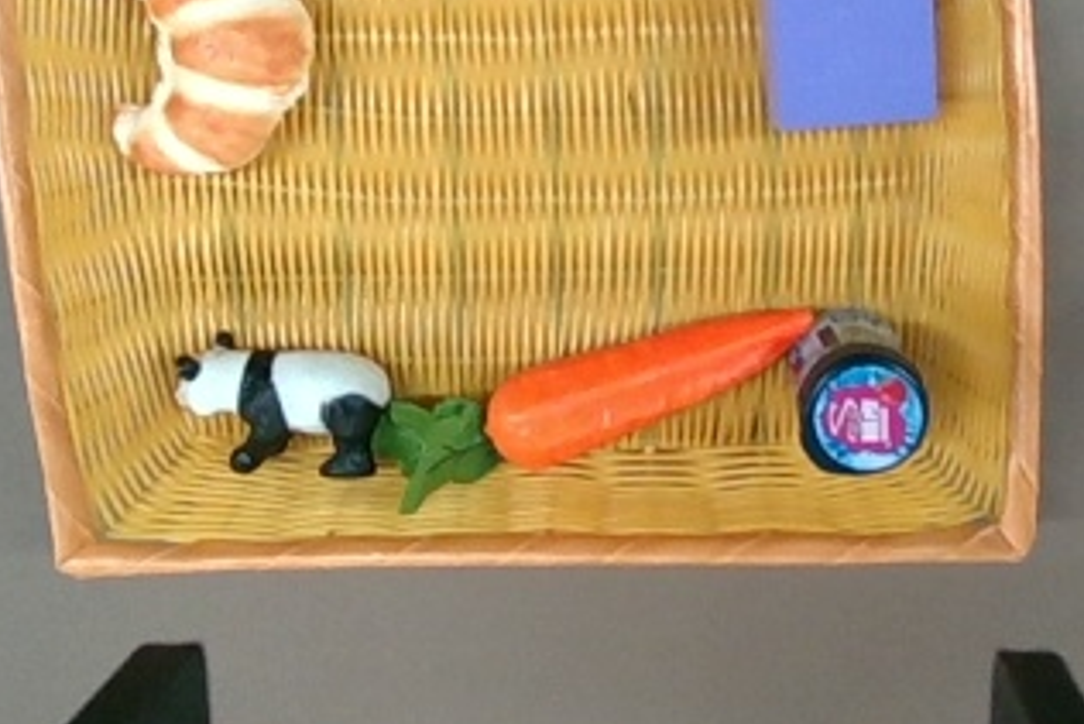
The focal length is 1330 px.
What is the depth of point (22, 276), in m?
0.513
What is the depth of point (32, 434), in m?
0.588
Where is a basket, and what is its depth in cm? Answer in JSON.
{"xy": [529, 162], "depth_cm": 56.7}
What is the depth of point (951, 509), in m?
0.541
